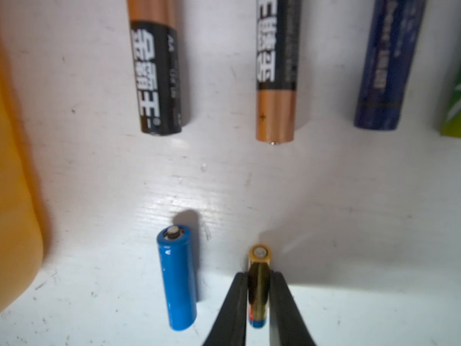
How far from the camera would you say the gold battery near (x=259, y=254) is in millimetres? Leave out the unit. 86
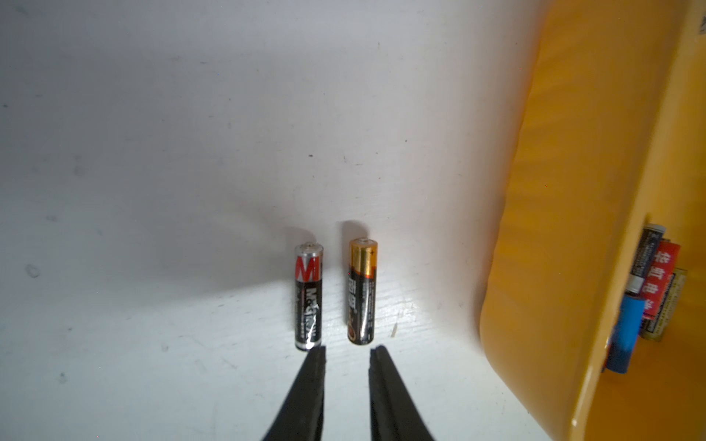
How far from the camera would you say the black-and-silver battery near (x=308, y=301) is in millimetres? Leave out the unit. 115
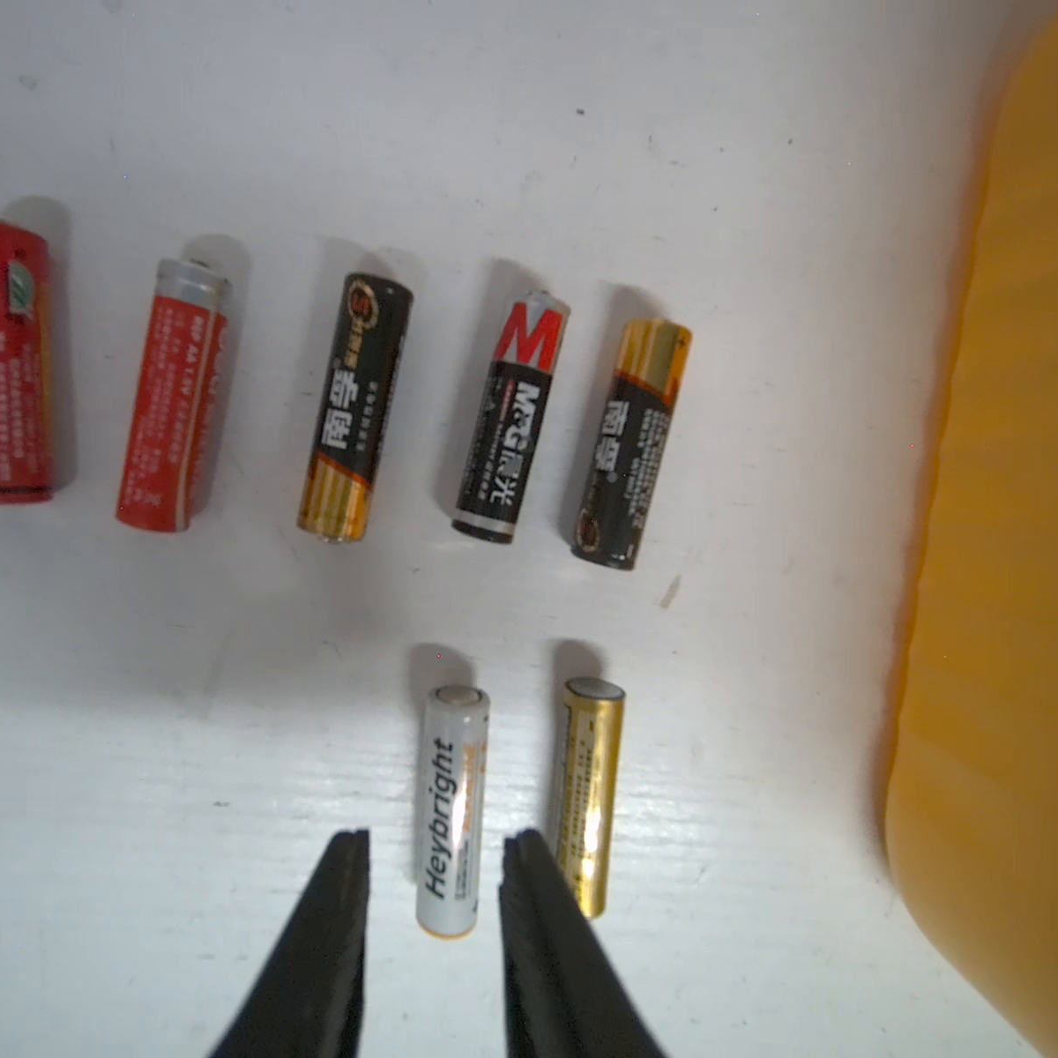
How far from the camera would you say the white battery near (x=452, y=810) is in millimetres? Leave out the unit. 125
